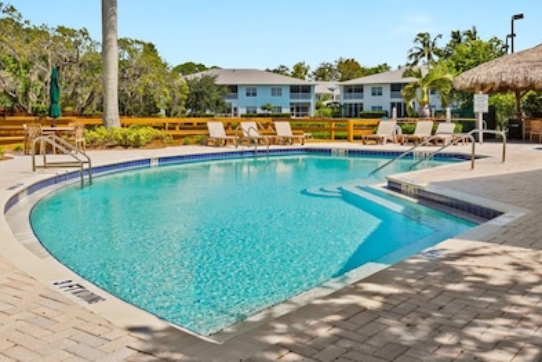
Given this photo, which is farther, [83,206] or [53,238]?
[83,206]

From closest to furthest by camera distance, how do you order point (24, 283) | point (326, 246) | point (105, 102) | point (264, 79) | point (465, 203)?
point (24, 283), point (326, 246), point (465, 203), point (105, 102), point (264, 79)

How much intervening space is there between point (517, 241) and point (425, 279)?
1.64 metres

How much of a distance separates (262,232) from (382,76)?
49.8 meters

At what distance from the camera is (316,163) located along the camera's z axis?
586 inches

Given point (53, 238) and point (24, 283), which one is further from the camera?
point (53, 238)

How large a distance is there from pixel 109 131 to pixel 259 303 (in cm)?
1364

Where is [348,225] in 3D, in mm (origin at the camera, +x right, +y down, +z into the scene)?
(991, 570, 7095)

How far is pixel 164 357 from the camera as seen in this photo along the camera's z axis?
2.57 metres

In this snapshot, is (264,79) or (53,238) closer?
(53,238)

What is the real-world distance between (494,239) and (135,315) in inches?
135

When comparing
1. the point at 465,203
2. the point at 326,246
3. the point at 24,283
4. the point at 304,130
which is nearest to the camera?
the point at 24,283

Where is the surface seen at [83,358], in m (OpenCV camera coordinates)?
(-0.89, 0.83, 2.55)

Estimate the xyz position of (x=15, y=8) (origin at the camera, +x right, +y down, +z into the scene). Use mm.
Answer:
(-11839, -7945, 23650)

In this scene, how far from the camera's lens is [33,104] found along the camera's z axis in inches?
907

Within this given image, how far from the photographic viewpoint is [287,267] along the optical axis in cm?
525

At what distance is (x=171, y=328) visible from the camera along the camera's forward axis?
2.97 meters

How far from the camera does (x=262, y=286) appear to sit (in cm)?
469

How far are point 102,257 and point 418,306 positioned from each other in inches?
131

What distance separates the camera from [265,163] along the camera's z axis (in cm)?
1463

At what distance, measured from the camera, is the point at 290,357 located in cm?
261

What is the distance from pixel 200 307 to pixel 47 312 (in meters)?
1.29

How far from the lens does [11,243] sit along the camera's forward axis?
4.81 m
